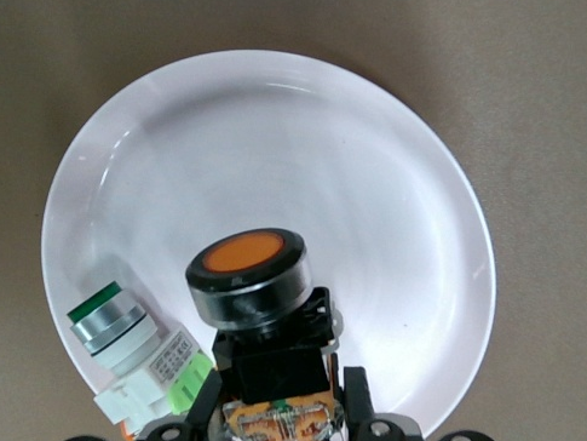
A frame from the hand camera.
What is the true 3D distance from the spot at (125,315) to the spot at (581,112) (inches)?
7.6 inches
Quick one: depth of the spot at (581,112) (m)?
0.166 metres
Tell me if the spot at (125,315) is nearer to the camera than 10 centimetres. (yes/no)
no
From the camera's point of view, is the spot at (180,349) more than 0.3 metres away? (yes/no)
no
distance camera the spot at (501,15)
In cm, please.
16.3 centimetres
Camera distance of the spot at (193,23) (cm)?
18.4 centimetres
